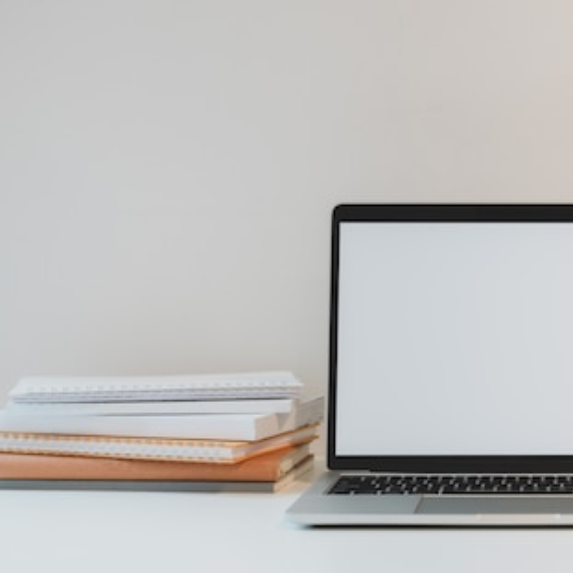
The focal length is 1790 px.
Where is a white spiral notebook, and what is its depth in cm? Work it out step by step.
Pixel: (153, 387)
Endpoints: (10, 391), (301, 384)
Size in pixels = sqrt((301 - 10)^2 + (391 - 384)^2) = 291 px
Physical size: about 22.4 cm
Depth = focal length * physical size / size in pixels = 1790 * 22.4 / 291 = 137.8 cm
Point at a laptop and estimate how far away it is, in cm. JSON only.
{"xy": [524, 367], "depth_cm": 139.1}
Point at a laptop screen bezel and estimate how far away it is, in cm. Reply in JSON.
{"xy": [526, 218], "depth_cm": 140.1}
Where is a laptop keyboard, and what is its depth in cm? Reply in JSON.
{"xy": [522, 485], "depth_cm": 132.4}
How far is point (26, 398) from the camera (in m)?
1.38
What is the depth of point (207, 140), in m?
1.52
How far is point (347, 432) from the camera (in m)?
1.38
